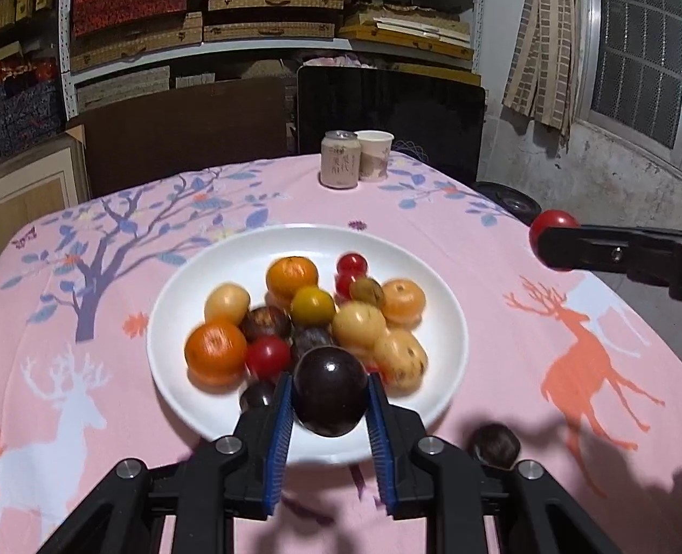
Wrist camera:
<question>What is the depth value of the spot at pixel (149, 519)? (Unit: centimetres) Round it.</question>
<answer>About 5 centimeters</answer>
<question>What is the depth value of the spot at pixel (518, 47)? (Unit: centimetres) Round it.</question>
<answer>About 115 centimeters</answer>
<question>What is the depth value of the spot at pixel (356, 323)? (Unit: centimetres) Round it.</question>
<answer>About 24 centimeters</answer>
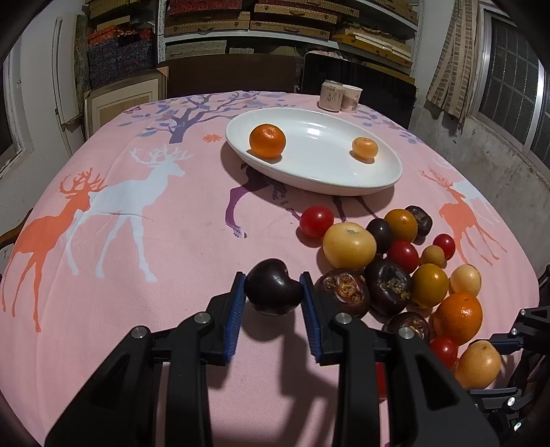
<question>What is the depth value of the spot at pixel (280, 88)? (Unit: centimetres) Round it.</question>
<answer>About 119 centimeters</answer>
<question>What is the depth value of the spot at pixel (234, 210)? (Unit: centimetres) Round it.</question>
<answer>About 20 centimeters</answer>
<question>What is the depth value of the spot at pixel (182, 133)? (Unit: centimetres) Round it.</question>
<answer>About 33 centimeters</answer>
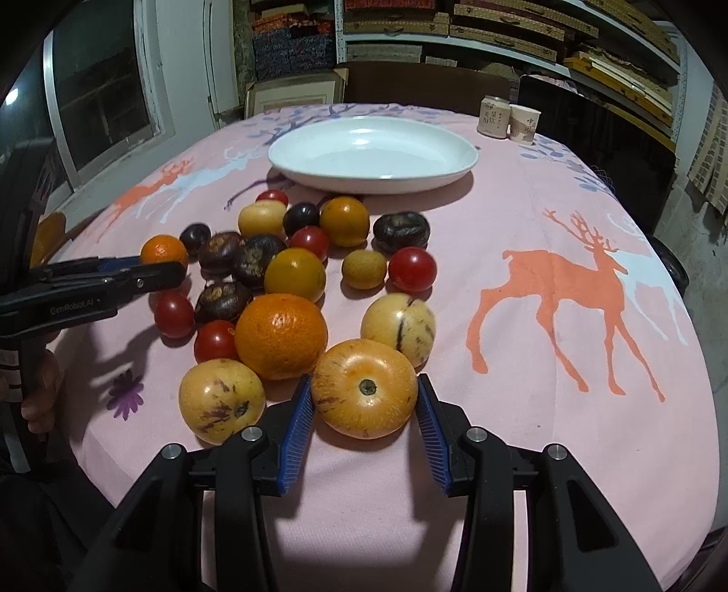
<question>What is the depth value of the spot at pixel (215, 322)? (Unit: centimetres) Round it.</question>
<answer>About 14 centimeters</answer>
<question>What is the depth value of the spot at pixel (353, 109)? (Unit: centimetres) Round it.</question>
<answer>About 57 centimeters</answer>
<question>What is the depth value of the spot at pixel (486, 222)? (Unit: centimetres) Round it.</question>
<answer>About 24 centimeters</answer>
